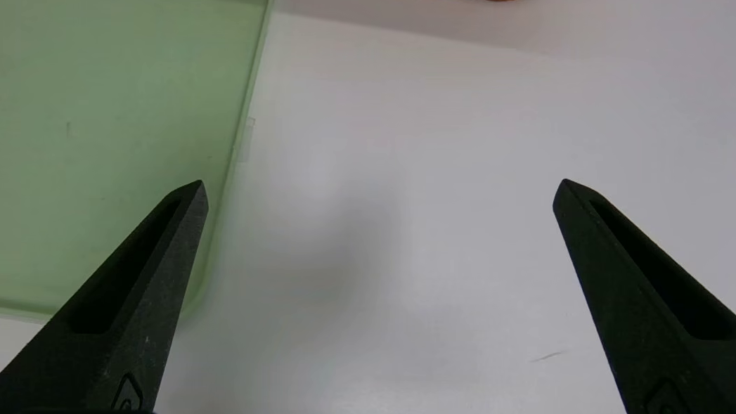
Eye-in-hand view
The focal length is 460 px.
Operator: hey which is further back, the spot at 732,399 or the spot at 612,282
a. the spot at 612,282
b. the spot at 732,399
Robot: a
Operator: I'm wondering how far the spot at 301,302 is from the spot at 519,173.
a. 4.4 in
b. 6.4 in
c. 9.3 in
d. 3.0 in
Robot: b
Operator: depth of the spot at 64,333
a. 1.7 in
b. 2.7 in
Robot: b
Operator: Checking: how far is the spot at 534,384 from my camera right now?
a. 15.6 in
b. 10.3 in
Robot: b
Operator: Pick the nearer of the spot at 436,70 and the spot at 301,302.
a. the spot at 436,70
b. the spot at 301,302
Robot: b
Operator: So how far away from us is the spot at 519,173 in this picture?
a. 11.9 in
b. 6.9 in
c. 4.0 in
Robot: a
